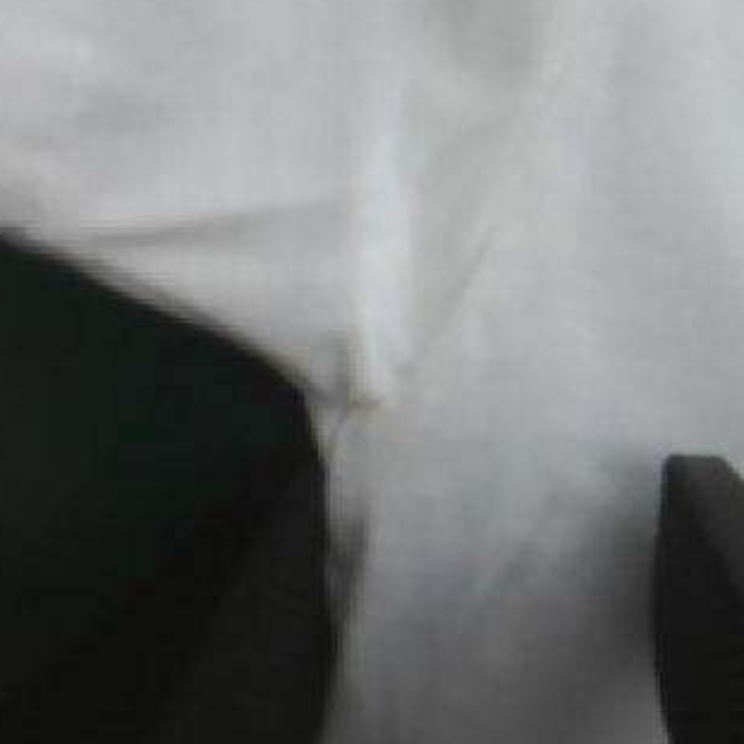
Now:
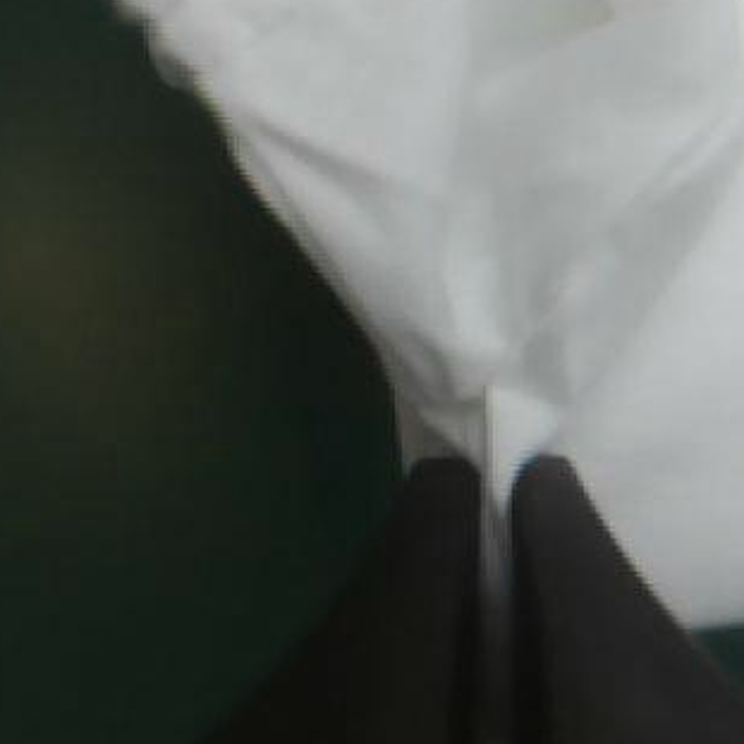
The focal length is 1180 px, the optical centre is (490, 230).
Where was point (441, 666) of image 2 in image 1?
on the gripper
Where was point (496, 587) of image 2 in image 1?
on the gripper
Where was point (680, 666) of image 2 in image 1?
on the gripper
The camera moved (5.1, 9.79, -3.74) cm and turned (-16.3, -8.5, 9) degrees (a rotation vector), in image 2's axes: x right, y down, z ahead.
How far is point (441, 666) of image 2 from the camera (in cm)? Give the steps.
Match in image 1: it moves with the camera, so can't triangulate
Depth by eye: about 8.0 cm
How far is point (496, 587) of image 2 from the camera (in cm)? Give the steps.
Match in image 1: it moves with the camera, so can't triangulate
Depth by eye: about 11.0 cm
